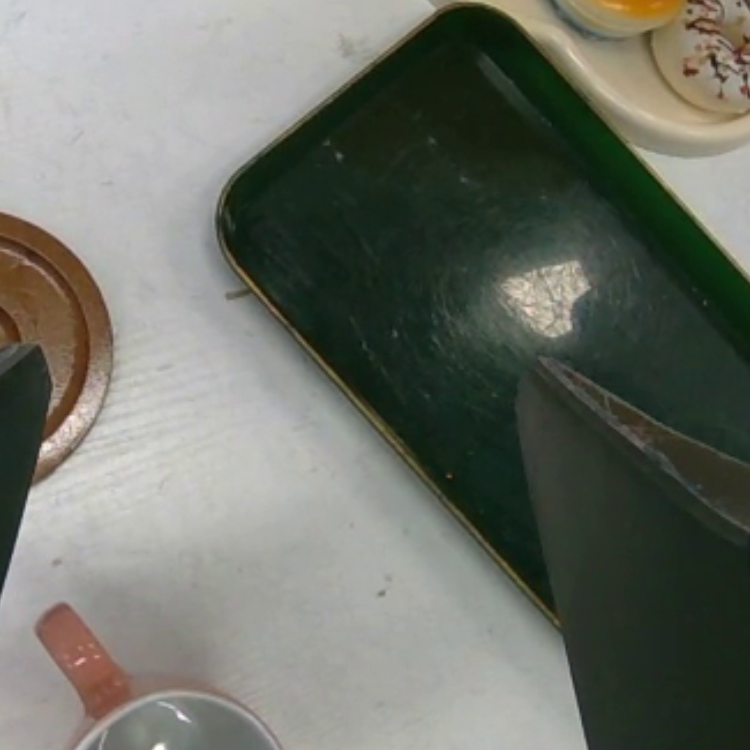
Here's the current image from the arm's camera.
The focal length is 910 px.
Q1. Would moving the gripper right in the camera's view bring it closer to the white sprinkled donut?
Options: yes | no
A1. yes

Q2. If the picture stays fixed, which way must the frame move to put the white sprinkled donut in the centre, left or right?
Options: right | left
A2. right

